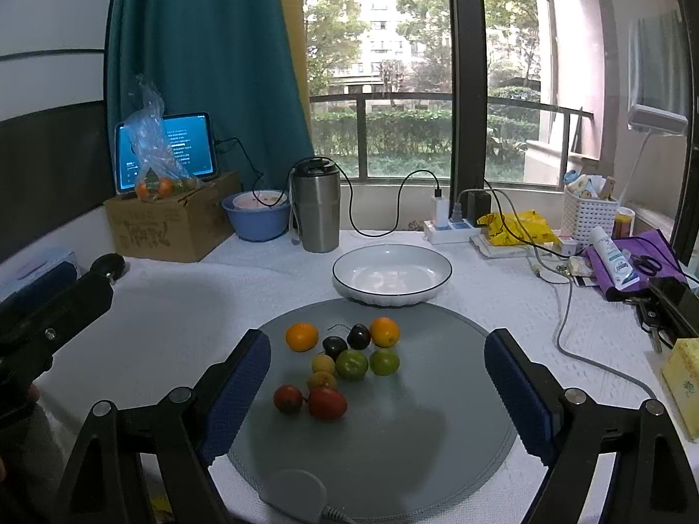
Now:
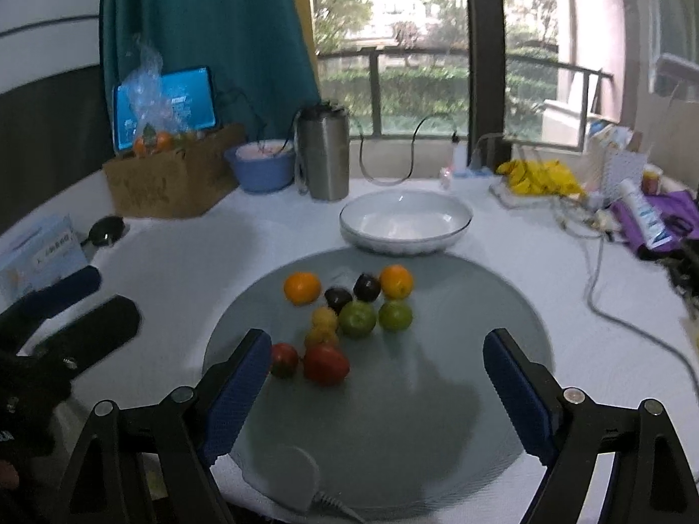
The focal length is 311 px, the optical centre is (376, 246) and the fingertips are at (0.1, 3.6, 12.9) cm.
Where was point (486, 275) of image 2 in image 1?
[465, 323]
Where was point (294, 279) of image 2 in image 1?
[295, 329]
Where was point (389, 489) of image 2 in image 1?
[386, 502]
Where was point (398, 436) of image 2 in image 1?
[391, 461]
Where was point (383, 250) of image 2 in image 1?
[373, 302]
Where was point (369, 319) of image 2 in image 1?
[362, 364]
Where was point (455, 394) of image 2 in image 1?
[440, 425]
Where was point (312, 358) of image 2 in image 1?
[314, 398]
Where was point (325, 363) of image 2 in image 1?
[326, 402]
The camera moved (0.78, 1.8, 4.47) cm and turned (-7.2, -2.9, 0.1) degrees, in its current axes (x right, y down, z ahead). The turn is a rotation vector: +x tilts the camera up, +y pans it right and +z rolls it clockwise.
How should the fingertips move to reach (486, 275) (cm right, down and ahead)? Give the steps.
In image 1: (465, 323)
Lens distortion: small
With the camera's turn undone = (465, 323) rotated by (7.2, 2.9, -0.1) degrees = (480, 283)
Shift in y = 283 - 275 = 8 px, too small to triangulate
Estimated depth ≈ 33.0 cm
Right of the camera ≈ 12.3 cm
Down from the camera ≈ 3.2 cm
From the fingertips = (right, down, depth) - fingertips = (12.3, 3.2, 33.0) - (0.1, 3.6, 12.9) = (12.2, -0.4, 20.1) cm
If I closed now, would that point be between the fingertips? no
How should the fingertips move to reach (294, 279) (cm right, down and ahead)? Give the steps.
In image 1: (295, 329)
Lens distortion: too large to triangulate
Estimated depth ≈ 29.4 cm
Right of the camera ≈ -8.0 cm
Down from the camera ≈ 3.2 cm
From the fingertips = (right, down, depth) - fingertips = (-8.0, 3.2, 29.4) - (0.1, 3.6, 12.9) = (-8.1, -0.4, 16.5) cm
If I closed now, would that point be between the fingertips? no
